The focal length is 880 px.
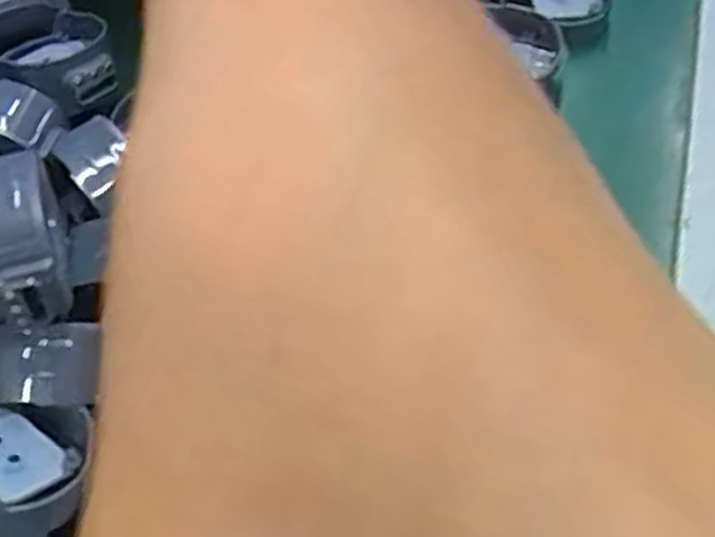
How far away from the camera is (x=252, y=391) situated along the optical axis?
74 millimetres

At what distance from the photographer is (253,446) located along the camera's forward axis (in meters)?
0.07

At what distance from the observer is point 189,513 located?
0.254 ft

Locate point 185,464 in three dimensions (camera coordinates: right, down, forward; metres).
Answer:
(-0.015, 0.017, 0.077)

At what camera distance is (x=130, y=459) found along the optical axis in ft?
0.26

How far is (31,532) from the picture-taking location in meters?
0.14

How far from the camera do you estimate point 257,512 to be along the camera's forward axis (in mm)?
75

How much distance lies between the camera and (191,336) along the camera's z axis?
78 millimetres

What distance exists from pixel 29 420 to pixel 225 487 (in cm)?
8.5

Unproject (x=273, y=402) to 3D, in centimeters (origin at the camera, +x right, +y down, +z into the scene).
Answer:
(-0.7, 1.1, 7.3)

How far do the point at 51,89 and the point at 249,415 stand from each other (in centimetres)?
13.0

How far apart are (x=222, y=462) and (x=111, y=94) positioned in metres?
0.13

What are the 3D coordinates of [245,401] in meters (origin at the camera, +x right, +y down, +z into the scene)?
(-0.009, 0.011, 0.074)

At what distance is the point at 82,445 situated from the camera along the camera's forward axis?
14.7 cm

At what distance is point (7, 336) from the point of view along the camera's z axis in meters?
0.15
